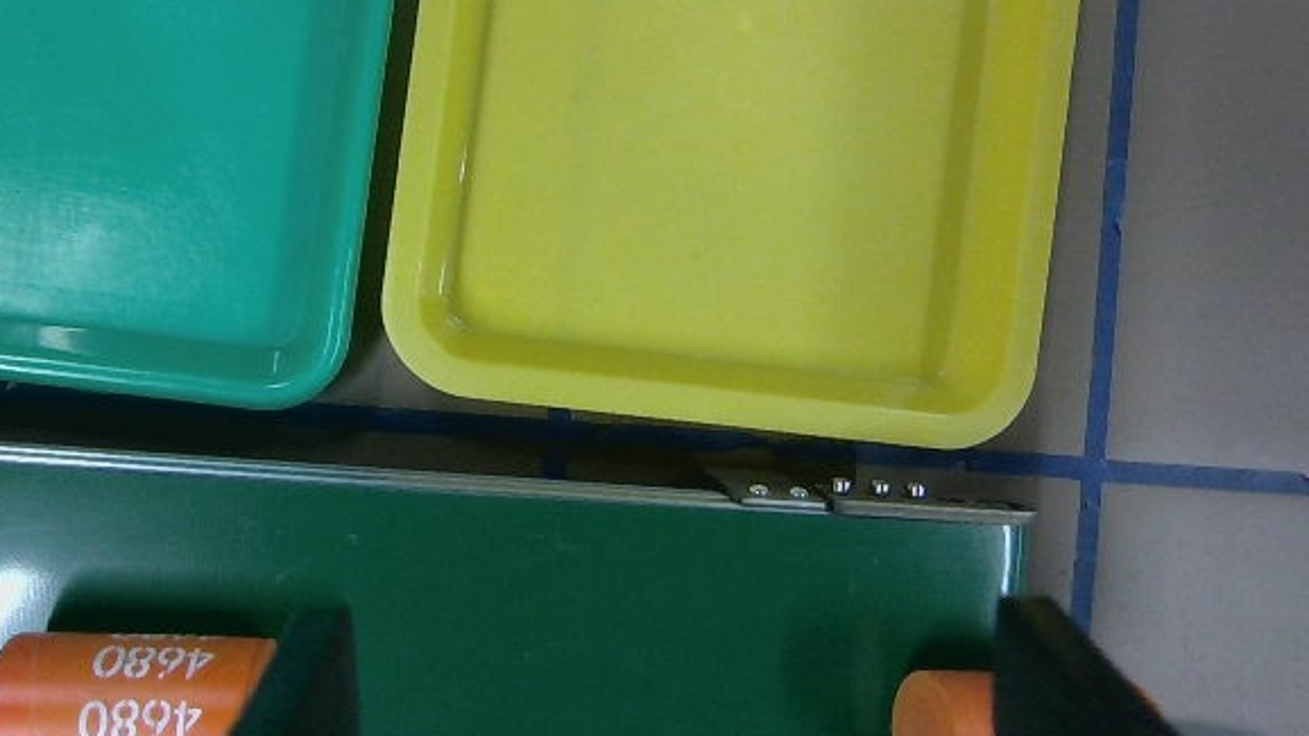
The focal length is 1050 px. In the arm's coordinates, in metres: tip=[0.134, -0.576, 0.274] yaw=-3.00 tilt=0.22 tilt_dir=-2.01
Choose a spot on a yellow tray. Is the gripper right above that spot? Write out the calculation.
Yellow tray: pixel (743, 57)
Going straight down, the gripper lands at: (542, 433)
Gap right in the picture ≈ 0.086 m
Gap up in the picture ≈ 0.155 m
Picture right, in the arm's axes = (cos(yaw), sin(yaw)) = (cos(-3.00), sin(-3.00)) = (-0.990, -0.141)
Picture up, in the arm's axes = (-sin(yaw), cos(yaw)) = (0.141, -0.990)
Move = gap right × picture right + gap up × picture up = 0.086 × (-0.990, -0.141) + 0.155 × (0.141, -0.990) = (-0.063, -0.166) m
Goal = tip + move = (0.134, -0.576) + (-0.063, -0.166) = (0.071, -0.742) m
Length of the move = √((-0.063)² + (-0.166)²) = 0.178 m
Lined up (within 0.02 m)? 0.178 ≥ 0.02, so no
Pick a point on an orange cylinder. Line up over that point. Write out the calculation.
Orange cylinder: pixel (73, 703)
Going straight down, the gripper lands at: (542, 433)
Gap right in the picture ≈ -0.156 m
Gap up in the picture ≈ -0.071 m
Picture right, in the arm's axes = (cos(yaw), sin(yaw)) = (cos(-3.00), sin(-3.00)) = (-0.990, -0.141)
Picture up, in the arm's axes = (-sin(yaw), cos(yaw)) = (0.141, -0.990)
Move = gap right × picture right + gap up × picture up = -0.156 × (-0.990, -0.141) + (-0.071) × (0.141, -0.990) = (0.144, 0.092) m
Goal = tip + move = (0.134, -0.576) + (0.144, 0.092) = (0.278, -0.484) m
Length of the move = √(0.144² + 0.092²) = 0.171 m
Lined up to begin with (within 0.02 m)? 0.171 ≥ 0.02, so no
